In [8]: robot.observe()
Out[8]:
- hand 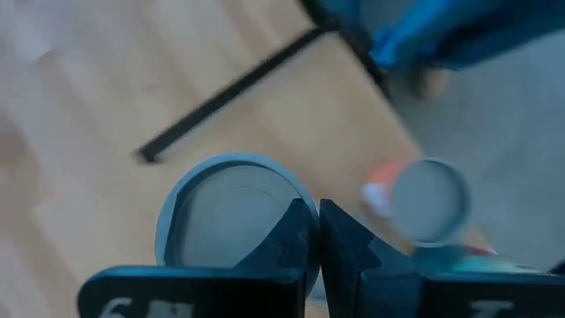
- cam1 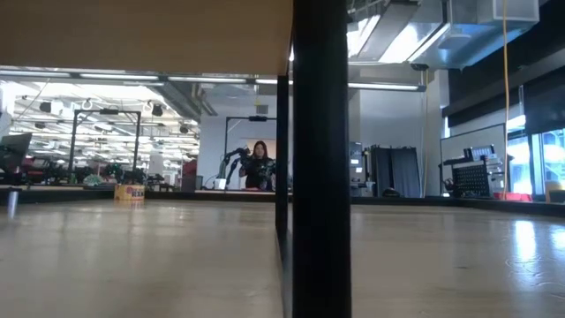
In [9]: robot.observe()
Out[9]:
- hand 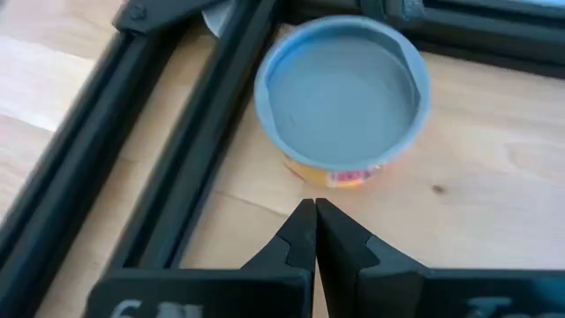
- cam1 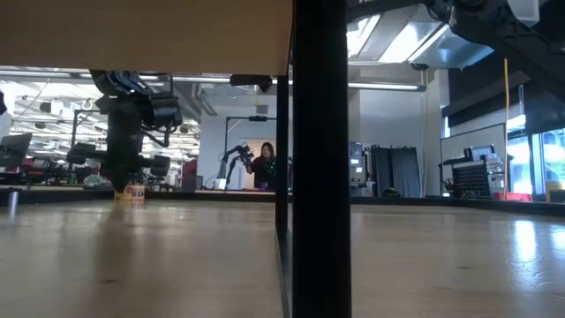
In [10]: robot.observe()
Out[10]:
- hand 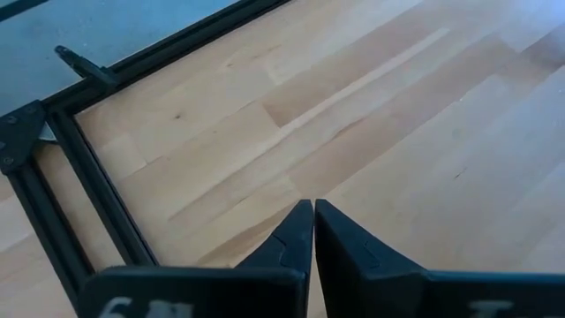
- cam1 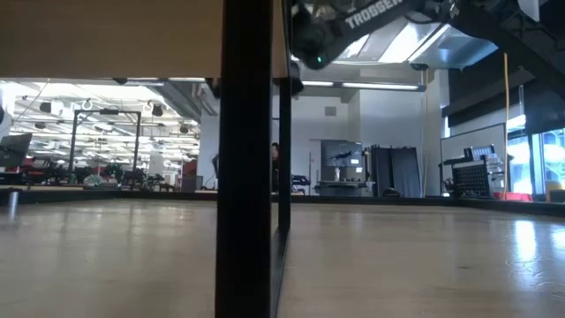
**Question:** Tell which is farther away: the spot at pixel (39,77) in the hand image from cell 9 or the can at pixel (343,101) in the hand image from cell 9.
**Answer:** The spot at pixel (39,77) in the hand image from cell 9 is further.

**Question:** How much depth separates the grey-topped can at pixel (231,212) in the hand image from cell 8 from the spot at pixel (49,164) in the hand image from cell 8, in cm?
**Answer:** The gap is 27.5 cm.

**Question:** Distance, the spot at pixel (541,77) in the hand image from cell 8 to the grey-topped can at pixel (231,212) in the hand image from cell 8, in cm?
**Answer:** I'd say 161.2 cm.

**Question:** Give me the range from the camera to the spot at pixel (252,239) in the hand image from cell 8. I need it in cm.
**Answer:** It's roughly 11.6 cm from the lens.

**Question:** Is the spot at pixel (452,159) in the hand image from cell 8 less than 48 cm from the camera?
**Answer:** no

